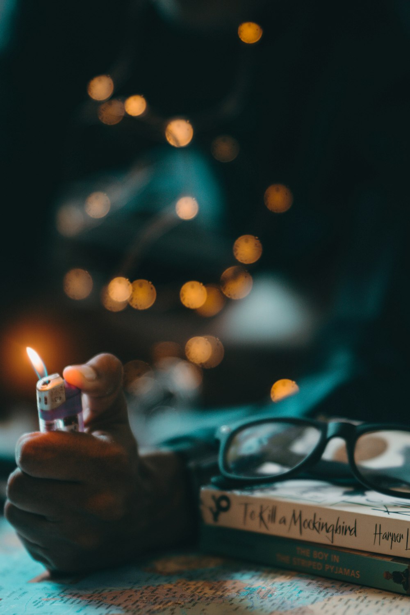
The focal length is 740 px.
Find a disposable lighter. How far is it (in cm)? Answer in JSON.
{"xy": [56, 399], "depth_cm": 35.6}
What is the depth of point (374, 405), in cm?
48.6
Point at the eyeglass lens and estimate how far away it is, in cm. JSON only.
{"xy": [269, 448], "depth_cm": 43.0}
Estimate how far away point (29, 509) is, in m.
0.36
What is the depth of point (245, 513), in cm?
38.7
